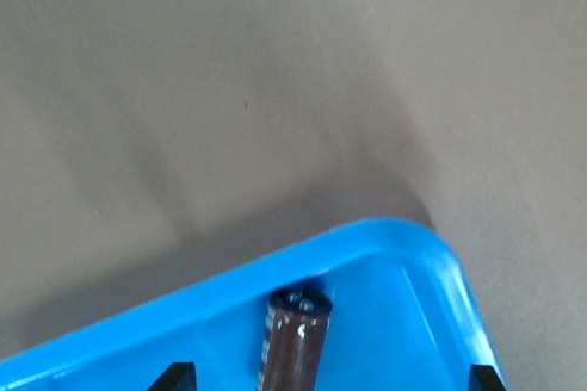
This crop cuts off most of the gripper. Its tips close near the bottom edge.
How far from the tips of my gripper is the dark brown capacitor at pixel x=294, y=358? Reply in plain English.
4.5 centimeters in a straight line.
